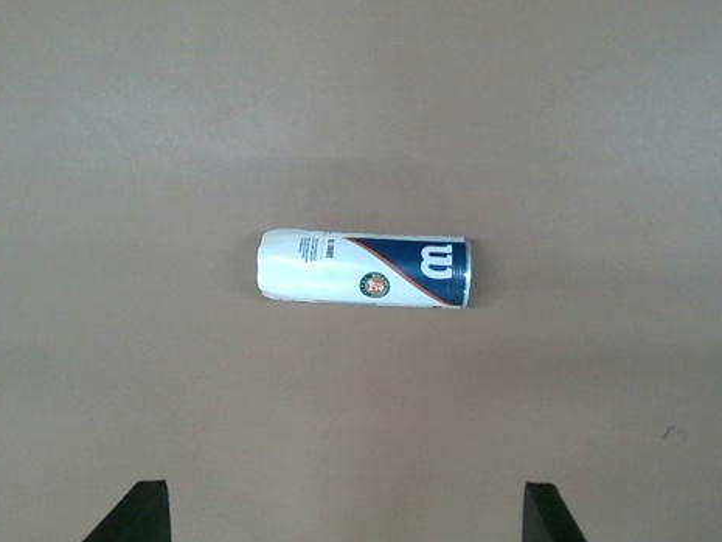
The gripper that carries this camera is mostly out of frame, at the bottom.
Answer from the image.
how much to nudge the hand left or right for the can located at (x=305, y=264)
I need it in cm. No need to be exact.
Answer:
left: 7 cm
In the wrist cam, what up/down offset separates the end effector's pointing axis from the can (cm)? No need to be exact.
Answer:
up: 5 cm
